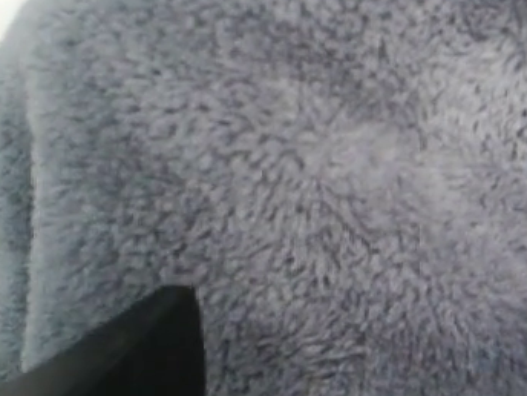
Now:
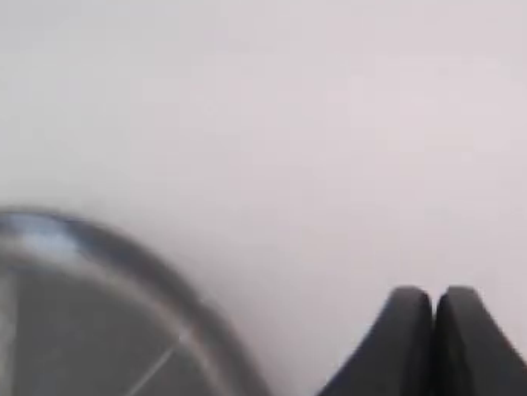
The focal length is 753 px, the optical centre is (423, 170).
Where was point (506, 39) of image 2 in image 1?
out of view
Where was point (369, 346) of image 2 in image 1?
on the gripper
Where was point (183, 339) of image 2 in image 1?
out of view
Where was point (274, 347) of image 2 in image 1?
out of view
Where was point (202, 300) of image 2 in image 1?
out of view
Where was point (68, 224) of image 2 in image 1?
out of view
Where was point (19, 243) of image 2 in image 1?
out of view
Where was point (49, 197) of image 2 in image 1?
out of view
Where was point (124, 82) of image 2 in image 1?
out of view
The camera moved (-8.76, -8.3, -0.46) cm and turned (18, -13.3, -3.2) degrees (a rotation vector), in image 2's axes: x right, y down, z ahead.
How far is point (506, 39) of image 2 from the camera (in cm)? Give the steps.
Match in image 1: out of view, so can't triangulate
Estimated depth ≈ 26.5 cm
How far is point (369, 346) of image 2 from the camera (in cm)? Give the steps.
Match in image 1: it moves with the camera, so can't triangulate
Estimated depth ≈ 9.5 cm
